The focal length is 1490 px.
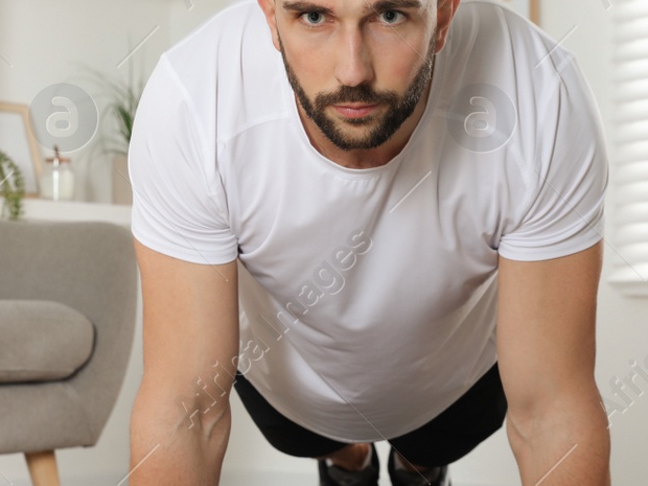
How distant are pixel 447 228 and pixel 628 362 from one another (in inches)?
92.2

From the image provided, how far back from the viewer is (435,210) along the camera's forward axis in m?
1.57

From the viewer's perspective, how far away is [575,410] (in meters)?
1.48

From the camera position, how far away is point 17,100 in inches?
166

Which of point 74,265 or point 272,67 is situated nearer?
point 272,67

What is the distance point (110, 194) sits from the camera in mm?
4359

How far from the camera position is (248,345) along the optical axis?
1.90 m

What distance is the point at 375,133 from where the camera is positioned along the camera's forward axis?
1.42 metres

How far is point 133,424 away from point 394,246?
1.11 feet

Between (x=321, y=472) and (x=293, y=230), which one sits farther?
(x=321, y=472)

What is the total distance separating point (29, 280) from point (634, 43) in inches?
68.0

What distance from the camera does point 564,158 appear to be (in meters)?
1.52

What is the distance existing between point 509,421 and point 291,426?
67 centimetres

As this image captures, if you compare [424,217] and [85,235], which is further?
[85,235]

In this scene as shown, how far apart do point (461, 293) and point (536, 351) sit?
0.20 meters

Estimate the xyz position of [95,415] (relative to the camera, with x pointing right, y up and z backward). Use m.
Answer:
(-0.45, -0.34, -2.90)

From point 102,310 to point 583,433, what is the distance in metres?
1.63

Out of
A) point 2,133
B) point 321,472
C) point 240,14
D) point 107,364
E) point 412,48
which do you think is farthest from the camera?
point 2,133

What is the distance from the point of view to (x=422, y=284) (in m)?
1.65

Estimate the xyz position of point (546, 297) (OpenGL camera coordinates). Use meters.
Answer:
(0.22, -0.06, -1.52)

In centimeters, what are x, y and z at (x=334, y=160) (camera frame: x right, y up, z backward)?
(1, 8, -152)

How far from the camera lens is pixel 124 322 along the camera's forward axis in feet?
9.76

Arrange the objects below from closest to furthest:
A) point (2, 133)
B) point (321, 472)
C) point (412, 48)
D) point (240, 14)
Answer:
1. point (412, 48)
2. point (240, 14)
3. point (321, 472)
4. point (2, 133)
